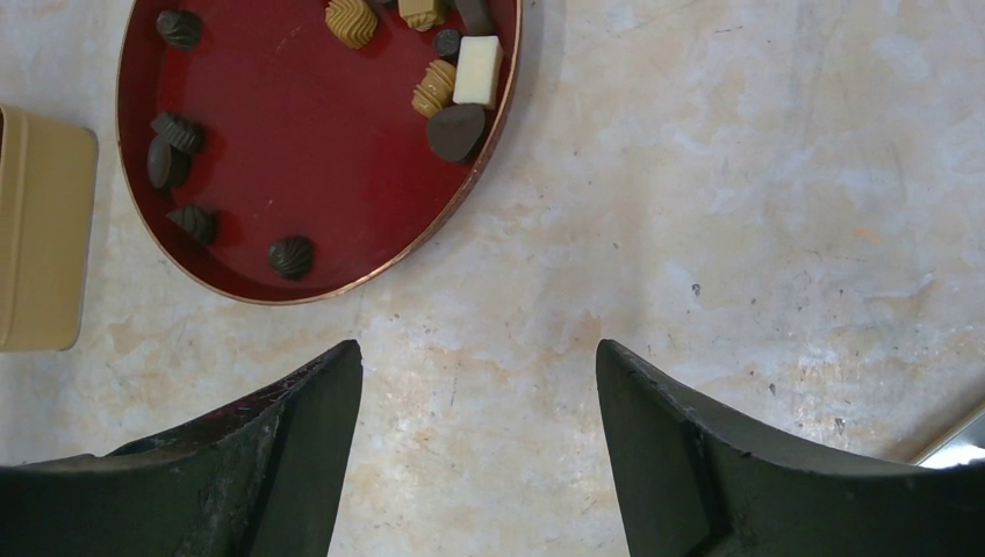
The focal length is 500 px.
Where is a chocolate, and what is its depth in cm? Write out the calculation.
Pixel: (292, 250)
Edges: (268, 258), (314, 258)
Apparent size = 314 - 268 = 46 px
Real size ≈ 2.7 cm
Distance from the camera = focal length * real size / apparent size = 500 * 2.7 / 46 = 29.3 cm
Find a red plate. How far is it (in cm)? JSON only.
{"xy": [316, 167], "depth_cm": 32.2}
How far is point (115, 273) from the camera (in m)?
0.386
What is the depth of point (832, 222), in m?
0.225
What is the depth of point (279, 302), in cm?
29.5
